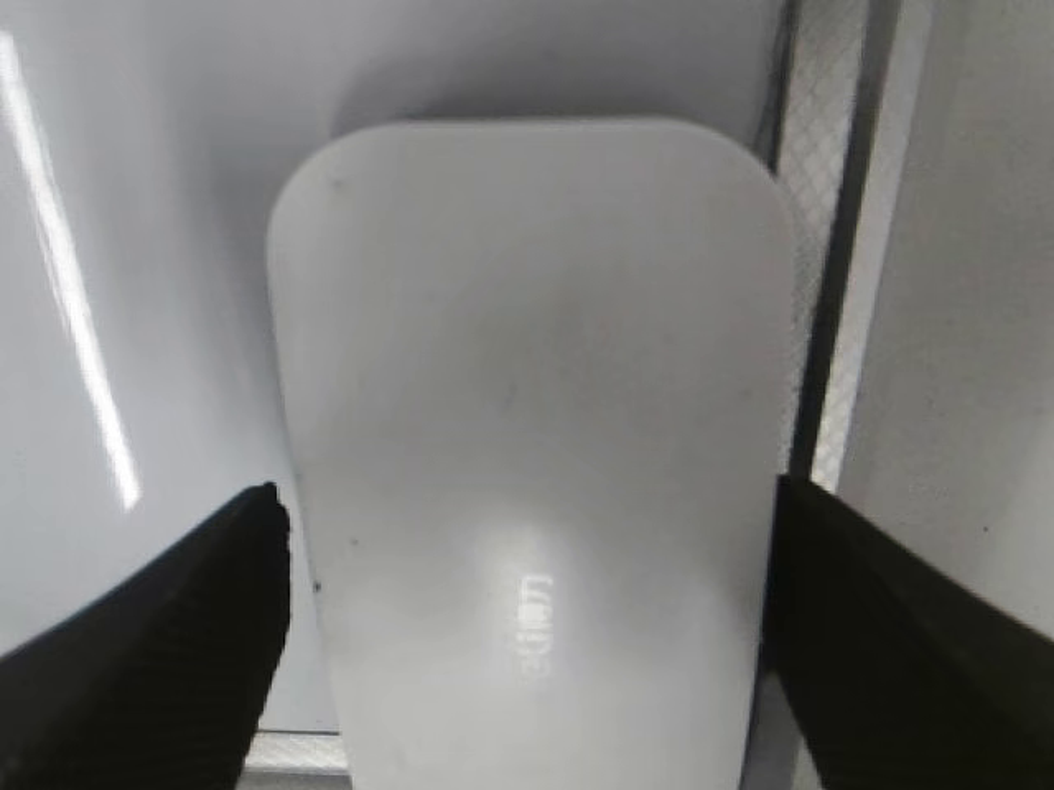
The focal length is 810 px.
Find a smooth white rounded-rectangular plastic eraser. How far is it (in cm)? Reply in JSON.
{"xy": [527, 446], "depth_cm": 10.4}
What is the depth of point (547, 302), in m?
0.098
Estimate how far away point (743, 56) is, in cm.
11.3
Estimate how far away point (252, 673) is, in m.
0.106
